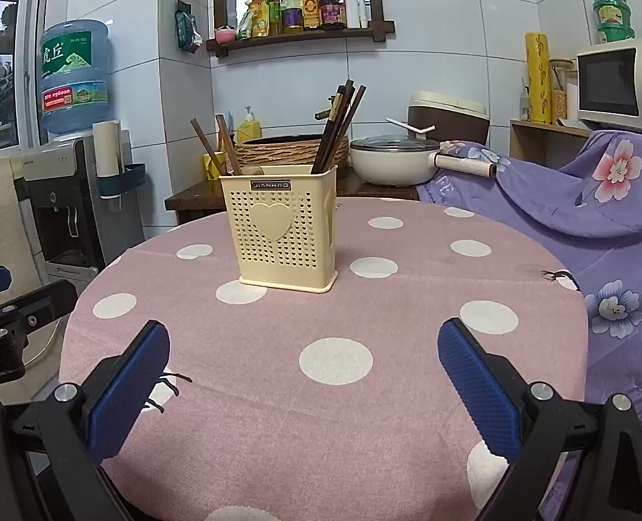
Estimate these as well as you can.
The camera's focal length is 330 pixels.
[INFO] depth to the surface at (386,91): 1206 mm
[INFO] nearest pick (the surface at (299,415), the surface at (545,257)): The surface at (299,415)
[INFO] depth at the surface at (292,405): 266 mm
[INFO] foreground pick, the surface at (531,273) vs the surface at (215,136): The surface at (531,273)
